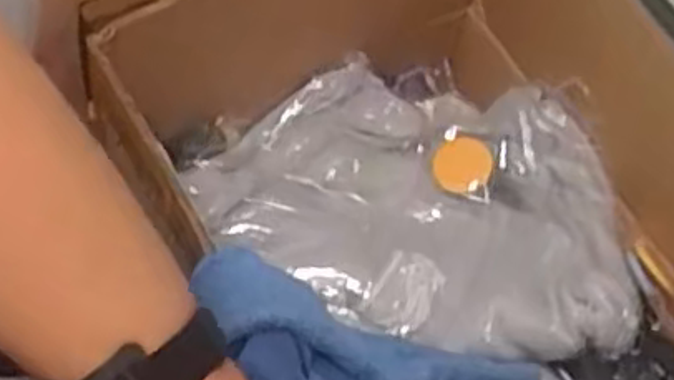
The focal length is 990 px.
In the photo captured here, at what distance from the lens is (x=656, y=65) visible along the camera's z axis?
2.682 ft

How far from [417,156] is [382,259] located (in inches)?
5.01

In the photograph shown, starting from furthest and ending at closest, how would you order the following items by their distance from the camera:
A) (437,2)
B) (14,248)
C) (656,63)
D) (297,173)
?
(437,2) > (297,173) > (656,63) > (14,248)

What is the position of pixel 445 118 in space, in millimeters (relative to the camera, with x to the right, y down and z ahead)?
(107, -70, 979)

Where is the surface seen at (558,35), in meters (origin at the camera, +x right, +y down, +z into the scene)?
(0.219, -0.153, 0.992)

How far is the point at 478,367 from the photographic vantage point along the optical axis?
29.61 inches

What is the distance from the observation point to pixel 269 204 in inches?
33.49

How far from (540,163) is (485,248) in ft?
0.342

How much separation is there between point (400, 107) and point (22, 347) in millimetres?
635

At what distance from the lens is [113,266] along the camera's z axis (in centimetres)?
34.9

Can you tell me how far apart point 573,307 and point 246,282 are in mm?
319

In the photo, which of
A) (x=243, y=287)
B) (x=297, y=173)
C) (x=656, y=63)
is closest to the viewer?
(x=243, y=287)

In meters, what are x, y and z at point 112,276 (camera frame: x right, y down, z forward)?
(-0.080, 0.031, 0.348)

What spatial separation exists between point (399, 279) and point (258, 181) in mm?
155

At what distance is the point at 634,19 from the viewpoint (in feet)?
2.744

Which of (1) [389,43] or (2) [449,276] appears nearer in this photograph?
(2) [449,276]

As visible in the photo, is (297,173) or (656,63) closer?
(656,63)

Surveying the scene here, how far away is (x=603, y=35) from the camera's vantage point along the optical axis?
91.1 centimetres

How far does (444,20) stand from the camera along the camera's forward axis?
1.055 meters

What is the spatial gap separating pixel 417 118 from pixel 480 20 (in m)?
0.154

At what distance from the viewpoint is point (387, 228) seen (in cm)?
89.4

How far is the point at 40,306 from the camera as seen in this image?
0.341 m

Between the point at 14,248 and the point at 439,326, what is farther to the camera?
the point at 439,326
